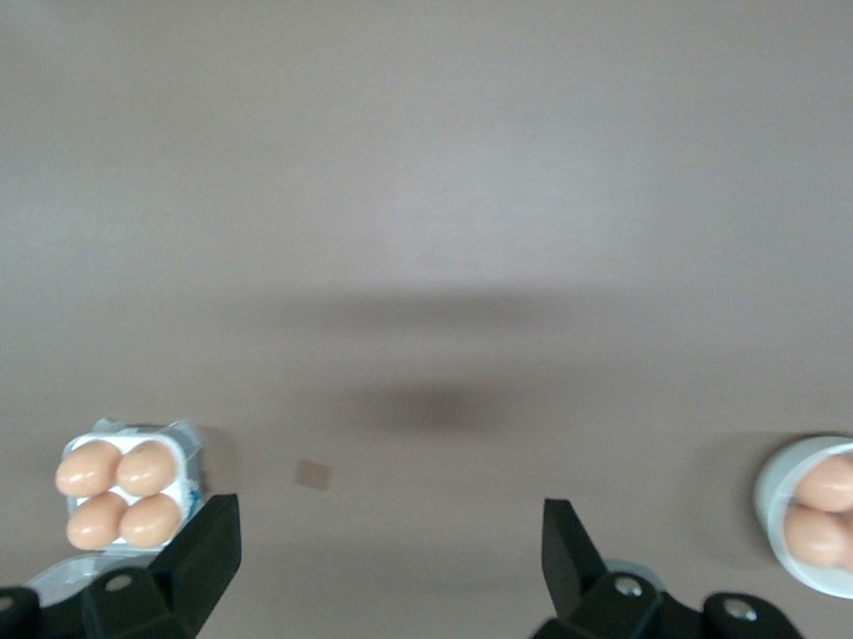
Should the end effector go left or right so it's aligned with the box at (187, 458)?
It's left for the box at (187, 458).
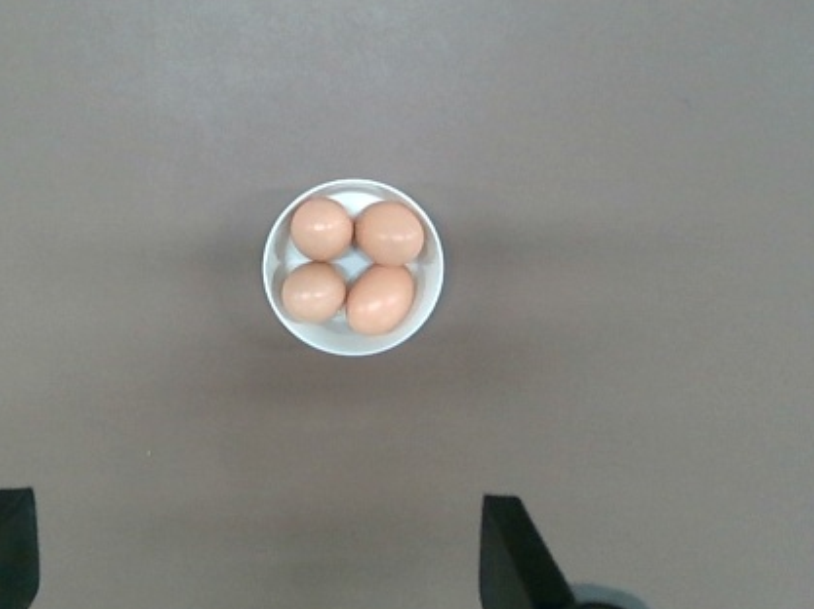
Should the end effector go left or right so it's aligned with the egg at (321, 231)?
It's right for the egg at (321, 231).
